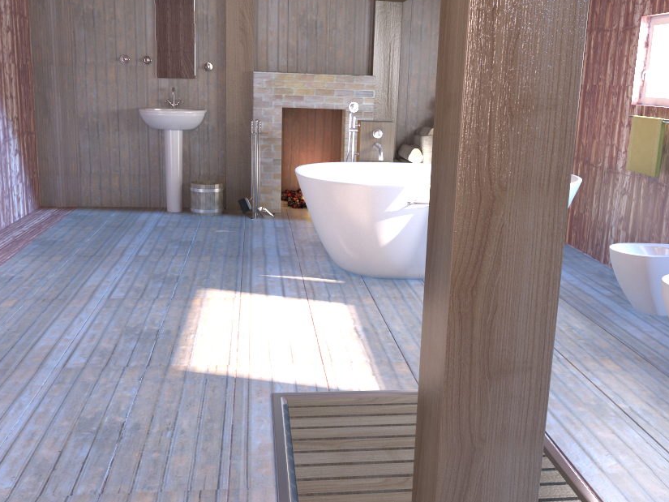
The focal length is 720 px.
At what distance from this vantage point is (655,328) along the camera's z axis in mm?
3884

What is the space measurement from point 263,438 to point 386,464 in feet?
1.53

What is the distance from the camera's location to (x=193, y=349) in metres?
3.43

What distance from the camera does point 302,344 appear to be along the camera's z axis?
352 centimetres

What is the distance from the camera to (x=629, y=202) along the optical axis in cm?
491

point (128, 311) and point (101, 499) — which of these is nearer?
point (101, 499)

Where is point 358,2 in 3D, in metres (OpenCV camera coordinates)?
(0.22, -2.32, 6.66)

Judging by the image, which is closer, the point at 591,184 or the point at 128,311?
the point at 128,311

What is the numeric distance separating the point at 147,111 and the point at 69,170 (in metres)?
1.07

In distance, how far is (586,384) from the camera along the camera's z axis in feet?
10.3

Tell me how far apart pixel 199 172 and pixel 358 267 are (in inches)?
110

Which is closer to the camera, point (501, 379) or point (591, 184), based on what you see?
point (501, 379)

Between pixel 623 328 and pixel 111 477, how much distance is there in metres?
2.77

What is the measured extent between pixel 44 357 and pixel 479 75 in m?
2.55

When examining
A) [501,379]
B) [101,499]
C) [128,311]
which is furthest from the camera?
[128,311]

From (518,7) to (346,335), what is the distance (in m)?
2.40

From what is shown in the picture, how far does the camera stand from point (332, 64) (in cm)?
677

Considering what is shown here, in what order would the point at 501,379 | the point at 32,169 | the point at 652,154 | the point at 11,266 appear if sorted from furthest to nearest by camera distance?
the point at 32,169
the point at 11,266
the point at 652,154
the point at 501,379

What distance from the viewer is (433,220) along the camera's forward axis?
5.77 feet

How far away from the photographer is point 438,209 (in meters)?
1.71

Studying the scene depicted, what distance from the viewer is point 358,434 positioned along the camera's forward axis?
2636 mm

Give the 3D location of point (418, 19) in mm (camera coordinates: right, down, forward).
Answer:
(792, -2198, 6752)

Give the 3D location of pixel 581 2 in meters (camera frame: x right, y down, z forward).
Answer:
(0.52, -0.52, 1.48)
